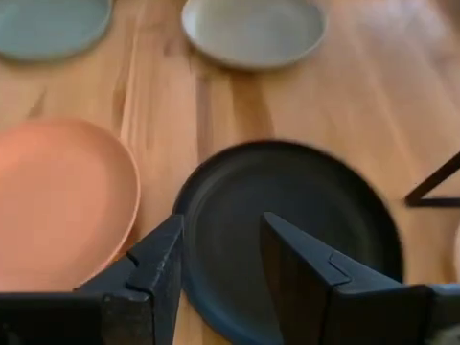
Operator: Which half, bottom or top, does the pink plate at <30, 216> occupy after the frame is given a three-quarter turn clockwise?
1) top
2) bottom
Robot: 2
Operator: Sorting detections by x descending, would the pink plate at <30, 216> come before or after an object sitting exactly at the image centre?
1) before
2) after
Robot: 2
